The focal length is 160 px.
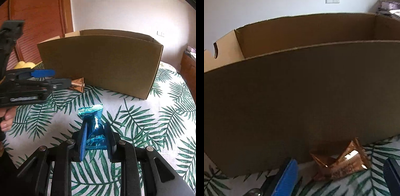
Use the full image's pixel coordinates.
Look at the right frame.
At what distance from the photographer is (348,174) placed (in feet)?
0.478

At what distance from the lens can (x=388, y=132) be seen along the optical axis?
0.163 metres

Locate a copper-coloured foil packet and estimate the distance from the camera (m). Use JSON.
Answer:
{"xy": [343, 165], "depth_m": 0.139}

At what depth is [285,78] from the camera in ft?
0.344

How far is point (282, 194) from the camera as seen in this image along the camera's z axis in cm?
8.3

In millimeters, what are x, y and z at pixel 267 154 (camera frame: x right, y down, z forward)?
(-35, 52, 147)

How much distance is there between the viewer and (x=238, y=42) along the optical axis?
29.6 centimetres

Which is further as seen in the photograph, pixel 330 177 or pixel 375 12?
pixel 375 12

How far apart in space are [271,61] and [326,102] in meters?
0.052

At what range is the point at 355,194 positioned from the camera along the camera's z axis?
0.127 m

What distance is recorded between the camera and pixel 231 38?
26.4 cm

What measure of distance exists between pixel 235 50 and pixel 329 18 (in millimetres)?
189

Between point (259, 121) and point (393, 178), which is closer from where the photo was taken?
point (393, 178)

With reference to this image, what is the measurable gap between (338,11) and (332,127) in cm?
201.2

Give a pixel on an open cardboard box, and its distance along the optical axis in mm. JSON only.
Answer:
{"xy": [316, 91], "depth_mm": 115}

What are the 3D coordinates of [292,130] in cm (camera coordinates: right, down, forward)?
(-0.8, 2.6, 13.3)

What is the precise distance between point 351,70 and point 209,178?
201mm

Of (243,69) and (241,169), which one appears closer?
(243,69)

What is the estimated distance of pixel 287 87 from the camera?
0.358ft
